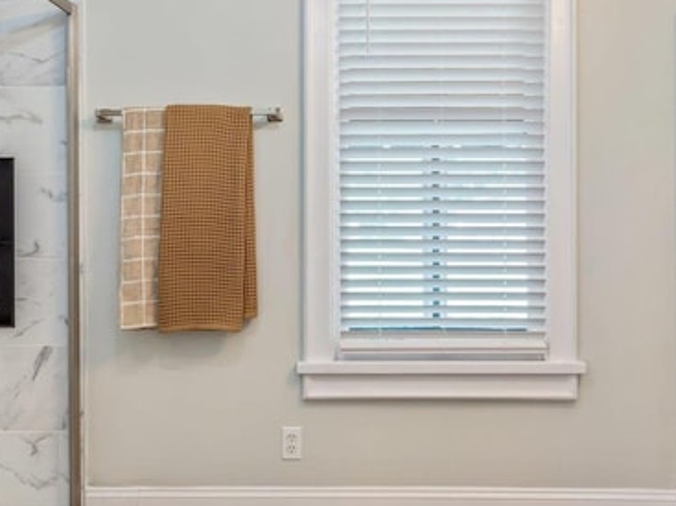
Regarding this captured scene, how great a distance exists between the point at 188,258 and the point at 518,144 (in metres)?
1.19

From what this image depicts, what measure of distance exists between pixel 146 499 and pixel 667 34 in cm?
243

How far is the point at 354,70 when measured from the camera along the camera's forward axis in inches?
96.7

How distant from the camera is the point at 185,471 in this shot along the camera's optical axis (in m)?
2.55

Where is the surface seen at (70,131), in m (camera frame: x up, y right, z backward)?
(0.42, -0.91, -2.46)

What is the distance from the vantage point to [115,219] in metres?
2.53

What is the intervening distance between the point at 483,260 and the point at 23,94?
1.66 m

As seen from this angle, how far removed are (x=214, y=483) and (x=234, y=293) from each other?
2.26 feet

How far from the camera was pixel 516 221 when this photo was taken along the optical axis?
2449 mm

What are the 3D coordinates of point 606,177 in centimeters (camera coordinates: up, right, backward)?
(26, 94, -242)

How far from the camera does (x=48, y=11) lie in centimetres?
239

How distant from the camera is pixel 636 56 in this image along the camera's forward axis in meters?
2.39

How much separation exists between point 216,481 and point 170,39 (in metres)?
1.55

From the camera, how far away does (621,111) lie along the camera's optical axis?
94.7 inches

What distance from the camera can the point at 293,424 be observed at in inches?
99.3

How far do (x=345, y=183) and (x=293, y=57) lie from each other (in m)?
0.47

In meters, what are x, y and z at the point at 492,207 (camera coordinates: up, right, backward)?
(0.16, 0.54, -2.45)

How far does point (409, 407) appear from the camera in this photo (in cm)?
250
